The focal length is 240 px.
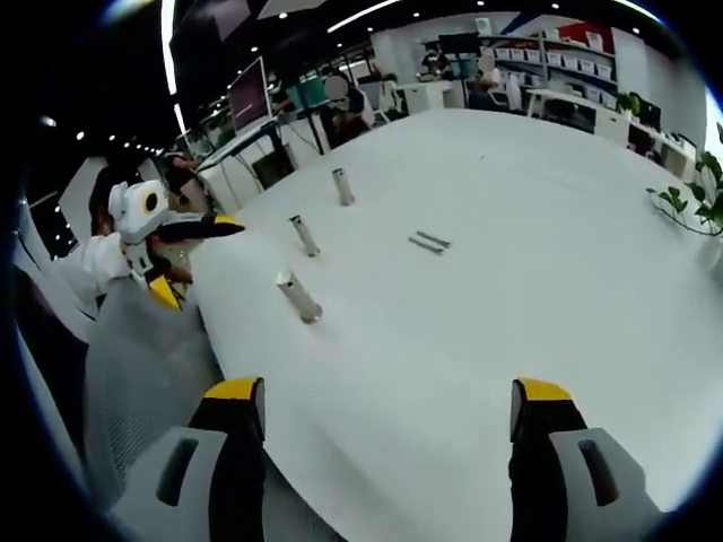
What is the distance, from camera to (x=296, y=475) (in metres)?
0.141

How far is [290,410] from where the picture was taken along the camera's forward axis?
186mm

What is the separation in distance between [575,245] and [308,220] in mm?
413

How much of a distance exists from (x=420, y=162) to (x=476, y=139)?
0.207m

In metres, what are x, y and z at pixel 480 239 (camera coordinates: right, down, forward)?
(0.128, -0.045, 0.270)

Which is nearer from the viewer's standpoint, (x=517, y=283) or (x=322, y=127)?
(x=517, y=283)

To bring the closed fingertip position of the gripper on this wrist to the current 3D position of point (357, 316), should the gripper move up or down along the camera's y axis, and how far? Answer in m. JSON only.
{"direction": "up", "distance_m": 0.022}

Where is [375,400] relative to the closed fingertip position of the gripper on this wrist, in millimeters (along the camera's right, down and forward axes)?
(-4, 39, 53)

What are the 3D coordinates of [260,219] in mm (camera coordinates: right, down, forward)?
(-250, -125, 468)

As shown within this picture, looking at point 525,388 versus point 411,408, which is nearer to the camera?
point 525,388

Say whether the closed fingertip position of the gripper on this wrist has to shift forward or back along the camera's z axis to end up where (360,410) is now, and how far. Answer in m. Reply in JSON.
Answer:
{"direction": "forward", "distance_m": 0.050}

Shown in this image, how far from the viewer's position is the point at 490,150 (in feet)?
1.472

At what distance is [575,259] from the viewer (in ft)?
0.695

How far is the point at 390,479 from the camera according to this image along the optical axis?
13.1 centimetres

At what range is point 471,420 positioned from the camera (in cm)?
14.8

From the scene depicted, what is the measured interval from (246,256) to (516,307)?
0.410 m

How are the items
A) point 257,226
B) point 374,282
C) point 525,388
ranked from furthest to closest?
point 257,226 > point 374,282 > point 525,388

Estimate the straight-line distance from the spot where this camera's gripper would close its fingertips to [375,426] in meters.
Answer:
0.068

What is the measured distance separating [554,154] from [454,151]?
259 mm

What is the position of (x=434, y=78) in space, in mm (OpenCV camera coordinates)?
(1060, -3590, 3131)

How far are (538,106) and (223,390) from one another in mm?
4156

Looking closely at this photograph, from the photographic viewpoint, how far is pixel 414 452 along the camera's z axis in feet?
0.468

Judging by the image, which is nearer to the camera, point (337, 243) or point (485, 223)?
point (485, 223)

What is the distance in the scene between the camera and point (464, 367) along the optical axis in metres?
0.179

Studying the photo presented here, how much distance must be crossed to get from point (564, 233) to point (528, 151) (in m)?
0.316

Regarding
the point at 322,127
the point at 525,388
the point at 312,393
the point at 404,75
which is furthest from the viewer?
the point at 404,75

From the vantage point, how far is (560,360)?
6.00 inches
